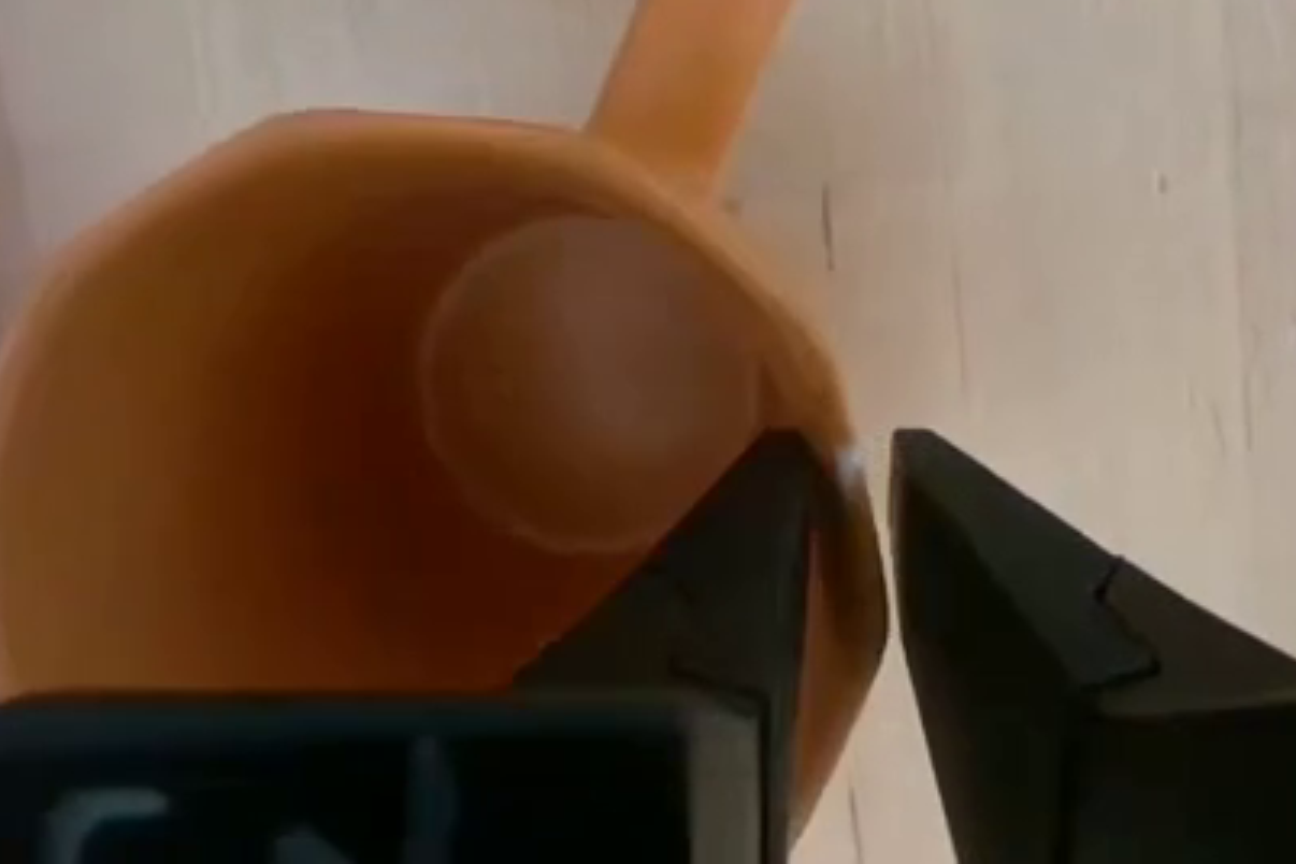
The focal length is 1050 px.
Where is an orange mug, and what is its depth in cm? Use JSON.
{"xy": [394, 369], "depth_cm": 16.5}
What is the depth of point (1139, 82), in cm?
18.5
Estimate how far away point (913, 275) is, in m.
0.190
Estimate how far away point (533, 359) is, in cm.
17.5
